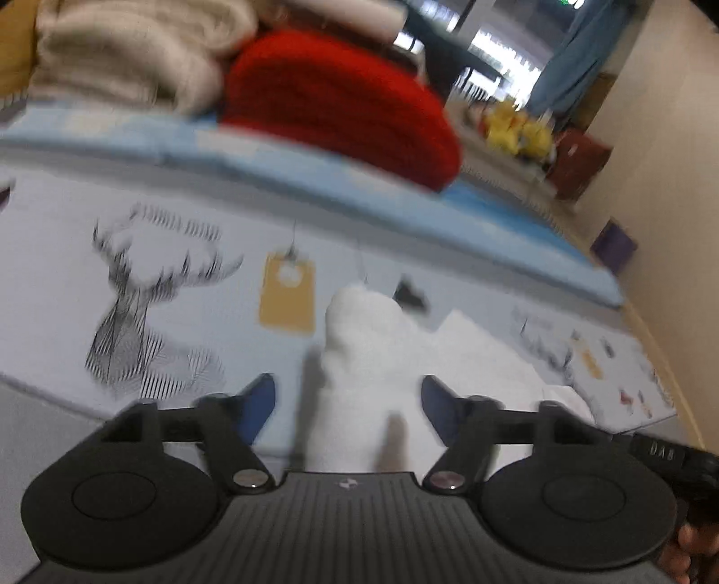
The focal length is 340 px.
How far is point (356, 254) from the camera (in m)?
0.47
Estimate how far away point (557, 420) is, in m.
0.08
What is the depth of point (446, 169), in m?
0.72
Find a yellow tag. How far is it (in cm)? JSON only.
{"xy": [288, 294], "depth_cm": 35.5}
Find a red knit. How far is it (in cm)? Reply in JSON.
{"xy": [342, 99], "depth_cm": 58.1}
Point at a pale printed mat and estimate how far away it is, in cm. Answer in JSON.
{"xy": [189, 288], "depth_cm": 30.2}
